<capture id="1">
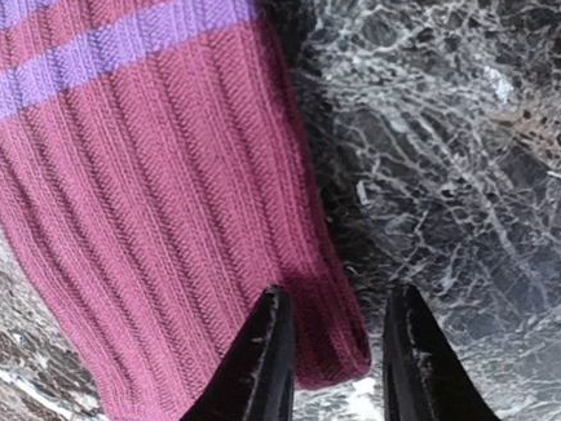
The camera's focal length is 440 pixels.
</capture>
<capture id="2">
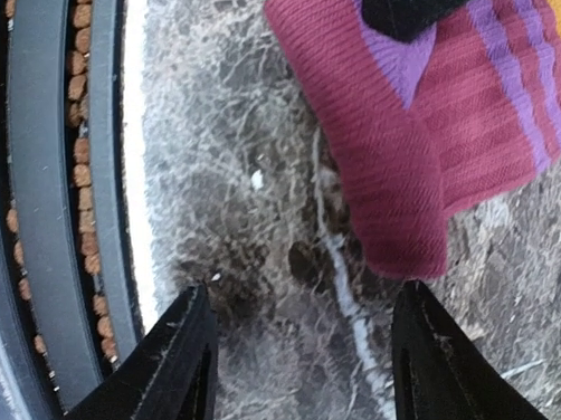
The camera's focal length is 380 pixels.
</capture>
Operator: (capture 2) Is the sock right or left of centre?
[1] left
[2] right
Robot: 2
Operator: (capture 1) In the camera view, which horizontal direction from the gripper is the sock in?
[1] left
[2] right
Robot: 1
